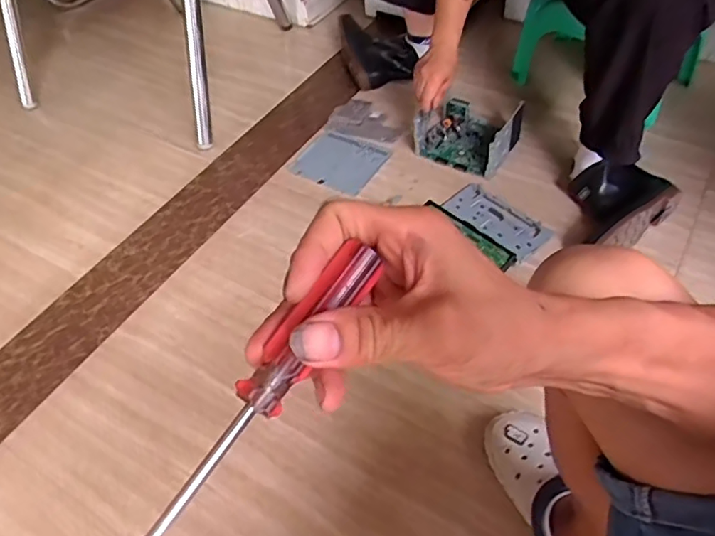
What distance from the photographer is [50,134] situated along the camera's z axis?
4.392ft

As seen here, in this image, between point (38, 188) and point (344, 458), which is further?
point (38, 188)

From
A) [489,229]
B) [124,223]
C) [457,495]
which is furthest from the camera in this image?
[124,223]

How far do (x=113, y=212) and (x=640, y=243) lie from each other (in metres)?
1.029

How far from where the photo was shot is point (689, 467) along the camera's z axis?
1.132ft

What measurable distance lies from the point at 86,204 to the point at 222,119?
1.144 feet

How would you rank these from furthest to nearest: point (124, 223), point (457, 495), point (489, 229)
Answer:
point (124, 223) → point (489, 229) → point (457, 495)

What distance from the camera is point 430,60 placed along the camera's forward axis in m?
1.066

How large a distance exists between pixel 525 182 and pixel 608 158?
0.698 feet

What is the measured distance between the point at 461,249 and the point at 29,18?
6.113 ft

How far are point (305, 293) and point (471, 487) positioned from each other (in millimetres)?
620

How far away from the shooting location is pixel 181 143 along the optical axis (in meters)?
1.262

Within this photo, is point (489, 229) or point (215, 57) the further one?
point (215, 57)

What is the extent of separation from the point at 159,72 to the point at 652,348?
142.2 cm

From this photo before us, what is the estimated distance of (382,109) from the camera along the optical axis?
1262mm

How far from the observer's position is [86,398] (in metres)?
0.915

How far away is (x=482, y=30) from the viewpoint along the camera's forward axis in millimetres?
1501

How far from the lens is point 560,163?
1.111m

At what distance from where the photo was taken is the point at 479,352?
0.771 feet

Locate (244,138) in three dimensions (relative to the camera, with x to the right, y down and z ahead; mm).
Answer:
(-257, -296, 1288)

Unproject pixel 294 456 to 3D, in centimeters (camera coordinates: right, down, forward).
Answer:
(-9.2, 27.5, 82.4)

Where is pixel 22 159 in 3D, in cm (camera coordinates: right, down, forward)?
(-74.5, -24.2, 128.2)

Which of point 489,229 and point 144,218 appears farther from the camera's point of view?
point 144,218
